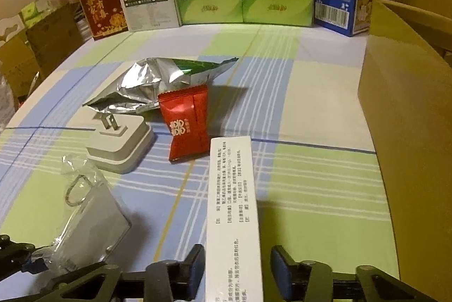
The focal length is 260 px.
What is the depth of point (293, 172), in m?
0.232
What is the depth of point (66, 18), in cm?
90.4
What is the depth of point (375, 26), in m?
0.197
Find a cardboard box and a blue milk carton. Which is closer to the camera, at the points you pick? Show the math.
Cardboard box: pixel (234, 278), depth ≈ 9.4 cm
Blue milk carton: pixel (347, 10), depth ≈ 35.9 cm
Comparison: 9.4 < 35.9
Answer: cardboard box
